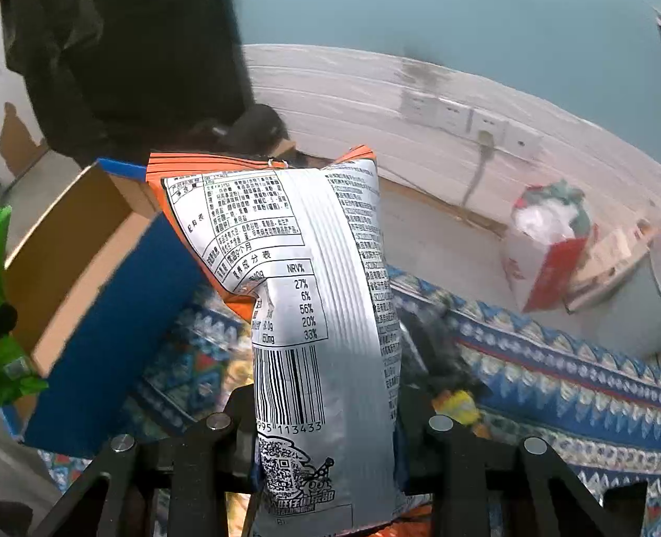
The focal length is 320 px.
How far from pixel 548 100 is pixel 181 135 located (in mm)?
912

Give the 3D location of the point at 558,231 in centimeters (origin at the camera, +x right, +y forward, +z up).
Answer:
(44.2, 51.1, 7.7)

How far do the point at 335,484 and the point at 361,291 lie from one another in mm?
52

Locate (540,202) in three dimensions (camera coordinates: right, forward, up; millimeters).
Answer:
(424, 544, 137)

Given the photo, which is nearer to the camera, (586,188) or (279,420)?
(279,420)

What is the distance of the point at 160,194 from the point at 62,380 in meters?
0.226

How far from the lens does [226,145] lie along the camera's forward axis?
2.678 ft

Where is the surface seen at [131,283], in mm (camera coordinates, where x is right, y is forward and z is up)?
(-176, 247, -12)

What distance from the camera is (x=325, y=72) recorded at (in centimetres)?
73.7

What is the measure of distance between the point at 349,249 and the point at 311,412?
0.043 metres

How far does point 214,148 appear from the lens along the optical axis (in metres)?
0.847

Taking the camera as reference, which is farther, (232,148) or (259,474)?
(232,148)

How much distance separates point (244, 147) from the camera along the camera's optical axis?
0.834m

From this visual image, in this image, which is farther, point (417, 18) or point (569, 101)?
point (417, 18)

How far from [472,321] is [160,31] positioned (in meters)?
0.866

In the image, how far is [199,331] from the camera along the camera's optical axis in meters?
0.303

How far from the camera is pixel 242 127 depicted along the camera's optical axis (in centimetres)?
84.6

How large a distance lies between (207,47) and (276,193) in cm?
88.8

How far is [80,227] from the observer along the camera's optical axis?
1.177 feet

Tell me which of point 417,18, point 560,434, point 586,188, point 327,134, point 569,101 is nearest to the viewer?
point 560,434

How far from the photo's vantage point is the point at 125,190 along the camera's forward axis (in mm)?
387

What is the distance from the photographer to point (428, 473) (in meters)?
0.060

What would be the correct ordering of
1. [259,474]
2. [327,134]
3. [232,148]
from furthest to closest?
[327,134]
[232,148]
[259,474]
